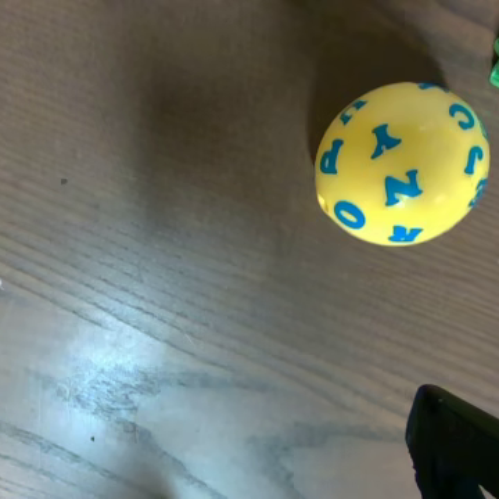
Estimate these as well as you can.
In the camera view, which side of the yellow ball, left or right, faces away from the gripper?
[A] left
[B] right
B
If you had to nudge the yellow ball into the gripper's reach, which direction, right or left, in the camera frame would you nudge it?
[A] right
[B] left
B
